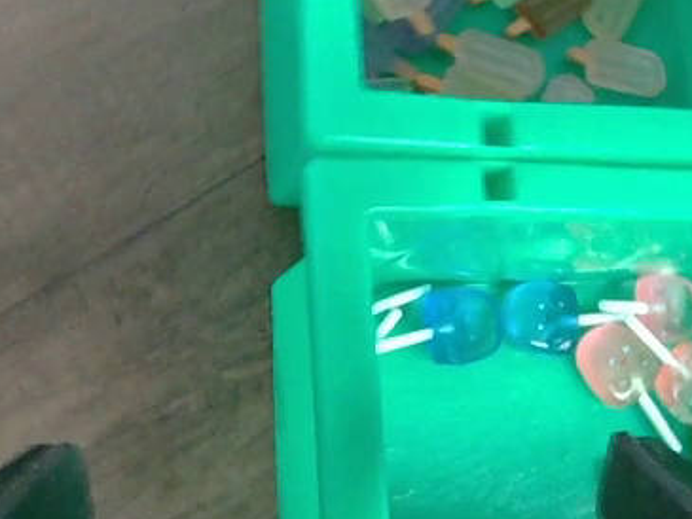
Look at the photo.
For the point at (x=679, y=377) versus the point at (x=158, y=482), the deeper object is the point at (x=679, y=377).
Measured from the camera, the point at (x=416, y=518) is 194 mm away.
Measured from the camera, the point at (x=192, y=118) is 198 mm away.
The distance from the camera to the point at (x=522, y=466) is 205 mm.
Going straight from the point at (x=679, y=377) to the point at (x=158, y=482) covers 148 mm.
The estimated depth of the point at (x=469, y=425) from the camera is 202 mm.
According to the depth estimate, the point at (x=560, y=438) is 209 mm from the camera.
